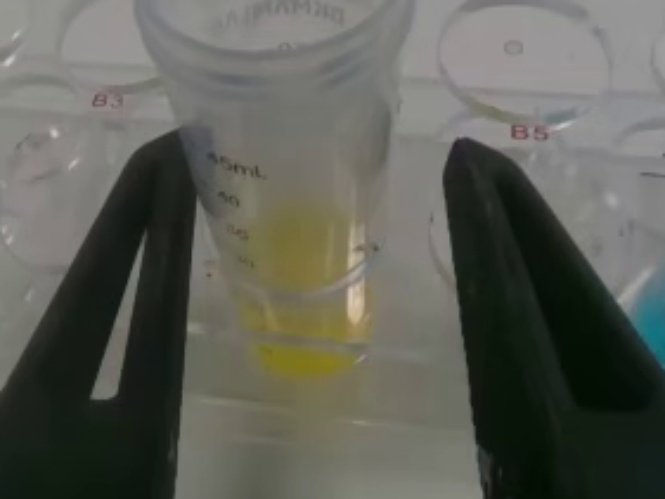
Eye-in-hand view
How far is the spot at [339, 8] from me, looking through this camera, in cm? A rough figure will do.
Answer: 12 cm
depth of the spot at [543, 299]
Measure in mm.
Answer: 98 mm
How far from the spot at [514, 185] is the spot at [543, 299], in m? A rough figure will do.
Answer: 0.02 m
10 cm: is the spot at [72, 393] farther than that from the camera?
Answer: no
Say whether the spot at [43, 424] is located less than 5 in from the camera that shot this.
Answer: yes
